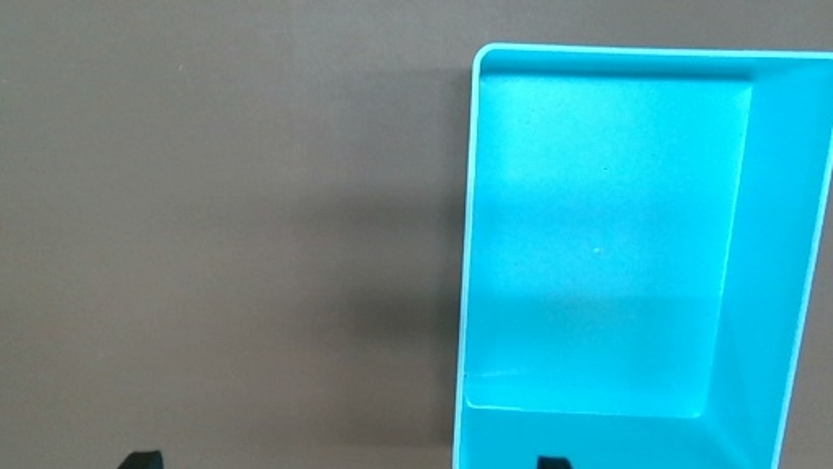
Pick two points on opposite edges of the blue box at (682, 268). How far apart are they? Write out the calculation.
Real size ≈ 25.5 cm
Edge pixels: (465, 257), (812, 276)
Apparent size = sqrt((812 - 465)^2 + (276 - 257)^2) = 348 px
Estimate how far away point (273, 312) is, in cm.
56.4
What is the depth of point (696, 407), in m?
0.56
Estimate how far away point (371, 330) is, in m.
0.56
